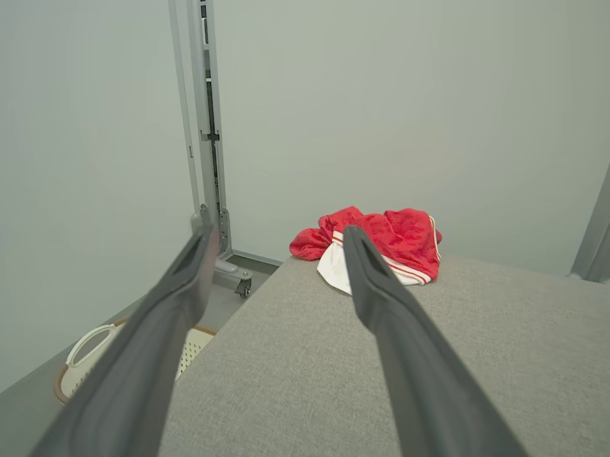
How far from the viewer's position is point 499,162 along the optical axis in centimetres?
72.3

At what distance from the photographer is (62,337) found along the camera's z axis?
25.15 inches

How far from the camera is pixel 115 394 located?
52mm

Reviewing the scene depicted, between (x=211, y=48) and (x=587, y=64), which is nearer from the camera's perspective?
(x=587, y=64)

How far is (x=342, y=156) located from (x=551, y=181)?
0.456m

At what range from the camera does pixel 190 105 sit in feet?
2.840

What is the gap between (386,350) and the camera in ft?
0.246

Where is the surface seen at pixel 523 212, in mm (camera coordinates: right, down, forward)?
(487, -37, 743)

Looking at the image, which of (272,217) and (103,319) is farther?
(272,217)

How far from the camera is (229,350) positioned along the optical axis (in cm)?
35.1

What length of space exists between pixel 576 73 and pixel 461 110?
0.659 ft

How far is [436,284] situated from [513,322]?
0.095m

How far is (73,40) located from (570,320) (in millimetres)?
919

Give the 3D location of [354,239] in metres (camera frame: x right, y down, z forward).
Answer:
(0.015, 0.003, 0.098)

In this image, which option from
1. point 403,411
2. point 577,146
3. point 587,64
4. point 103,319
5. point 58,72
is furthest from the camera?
point 103,319

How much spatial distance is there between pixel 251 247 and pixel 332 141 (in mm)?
470

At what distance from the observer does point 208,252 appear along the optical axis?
8.8 cm

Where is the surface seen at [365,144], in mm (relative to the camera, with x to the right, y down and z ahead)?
(152, -219, 815)

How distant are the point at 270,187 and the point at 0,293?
2.303 ft

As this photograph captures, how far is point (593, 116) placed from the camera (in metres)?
0.636

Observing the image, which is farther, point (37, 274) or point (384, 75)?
point (384, 75)

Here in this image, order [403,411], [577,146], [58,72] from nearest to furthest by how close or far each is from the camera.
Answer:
[403,411] → [58,72] → [577,146]

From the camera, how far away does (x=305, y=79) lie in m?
0.805
